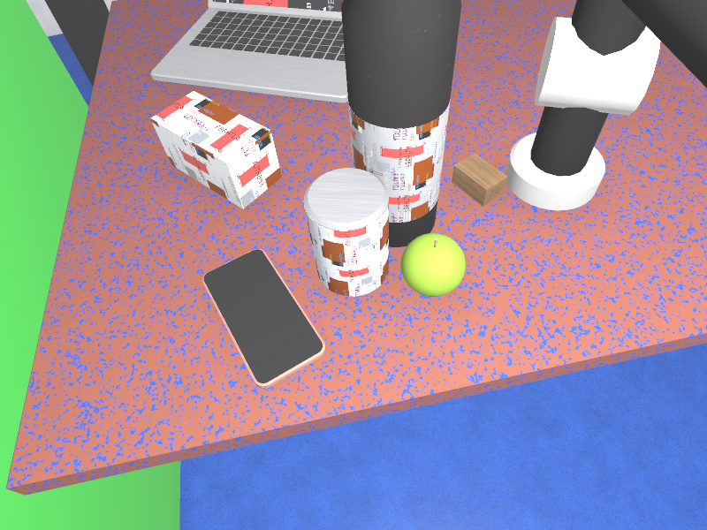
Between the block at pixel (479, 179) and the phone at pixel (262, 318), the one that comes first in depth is the phone.
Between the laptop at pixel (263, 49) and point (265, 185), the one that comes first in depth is point (265, 185).
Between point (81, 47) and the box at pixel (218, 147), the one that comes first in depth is the box at pixel (218, 147).
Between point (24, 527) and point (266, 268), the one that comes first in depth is point (266, 268).
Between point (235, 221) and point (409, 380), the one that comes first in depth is point (409, 380).
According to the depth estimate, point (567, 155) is 48.8 cm from the camera.
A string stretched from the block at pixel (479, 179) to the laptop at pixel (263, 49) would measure 42.5 cm.
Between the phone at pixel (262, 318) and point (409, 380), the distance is 15.1 cm.
